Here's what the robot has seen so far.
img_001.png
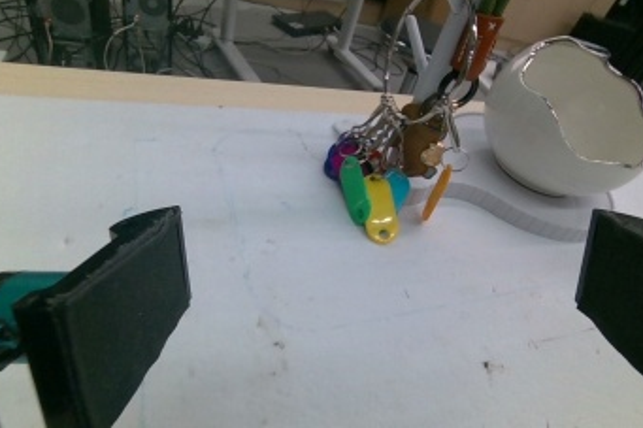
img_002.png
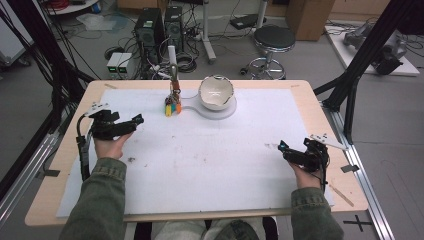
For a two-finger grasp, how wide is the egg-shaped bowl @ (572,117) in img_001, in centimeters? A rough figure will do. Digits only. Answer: 13
